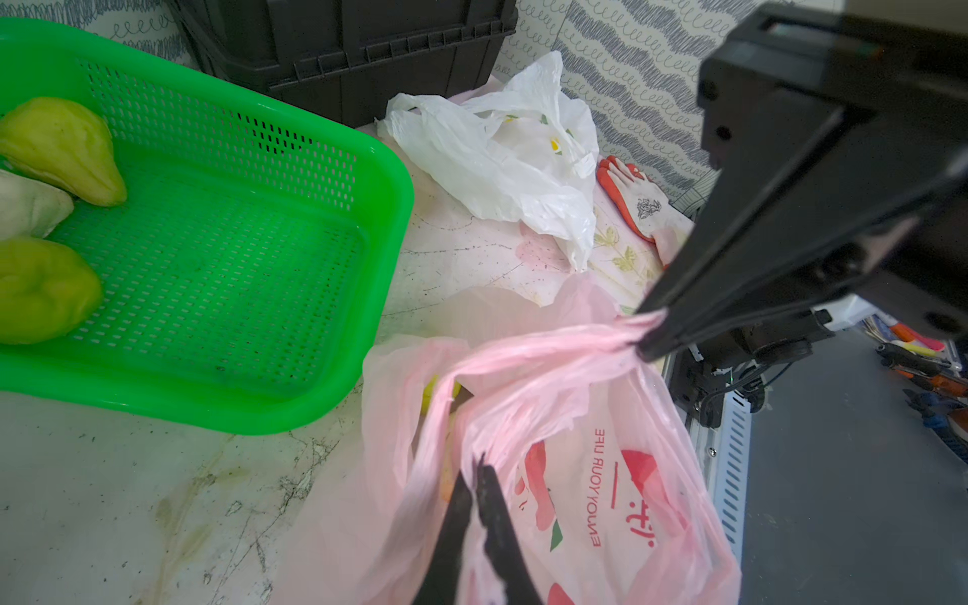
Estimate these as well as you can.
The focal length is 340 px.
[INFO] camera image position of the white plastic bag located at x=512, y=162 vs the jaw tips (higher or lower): Higher.
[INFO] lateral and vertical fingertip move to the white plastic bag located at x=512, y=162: Right: 1.6 in, up: 1.5 in.
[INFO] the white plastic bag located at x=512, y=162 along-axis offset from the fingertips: 14.0 in.
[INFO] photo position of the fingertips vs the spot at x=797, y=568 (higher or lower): Higher.
